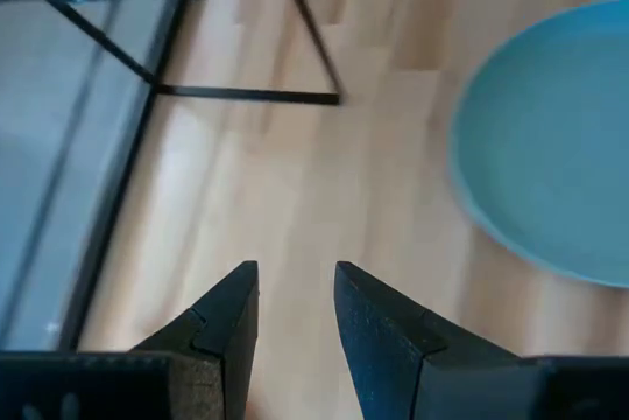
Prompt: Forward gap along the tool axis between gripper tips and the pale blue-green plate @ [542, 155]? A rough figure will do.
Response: 16 centimeters

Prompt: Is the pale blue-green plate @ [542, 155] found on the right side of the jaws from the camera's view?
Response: yes

